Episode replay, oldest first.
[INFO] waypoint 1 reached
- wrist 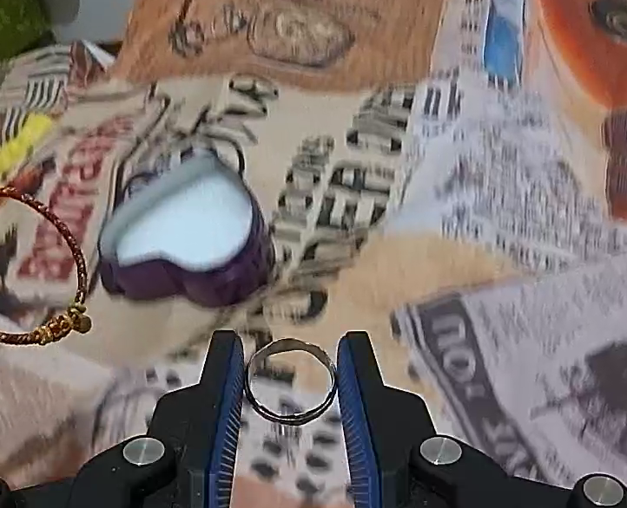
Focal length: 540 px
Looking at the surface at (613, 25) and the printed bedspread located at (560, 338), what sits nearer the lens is the printed bedspread located at (560, 338).
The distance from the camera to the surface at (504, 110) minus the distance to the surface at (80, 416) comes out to 7.7 inches.
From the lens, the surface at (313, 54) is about 22.1 inches away.
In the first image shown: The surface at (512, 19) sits 24.3 inches from the camera.
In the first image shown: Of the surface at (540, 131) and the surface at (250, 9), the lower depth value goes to the surface at (540, 131).
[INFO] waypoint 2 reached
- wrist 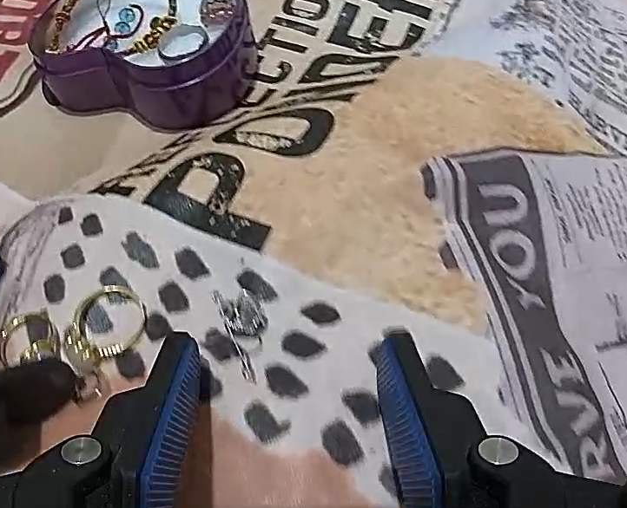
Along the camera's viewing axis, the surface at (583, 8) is 9.9 inches out.
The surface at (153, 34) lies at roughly 8.0 inches from the camera.
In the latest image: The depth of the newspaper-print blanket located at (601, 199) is 6.9 inches.
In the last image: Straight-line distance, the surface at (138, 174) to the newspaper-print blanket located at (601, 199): 6.4 inches.
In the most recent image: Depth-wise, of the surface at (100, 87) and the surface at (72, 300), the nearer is the surface at (72, 300).
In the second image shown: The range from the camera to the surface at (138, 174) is 6.6 inches.
